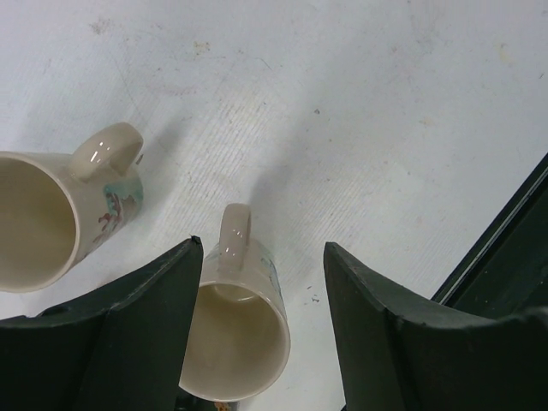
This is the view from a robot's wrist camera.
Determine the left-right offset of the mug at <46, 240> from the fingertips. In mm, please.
Left: 186 mm.
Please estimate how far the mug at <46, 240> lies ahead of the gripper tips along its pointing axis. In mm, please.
Approximately 73 mm.
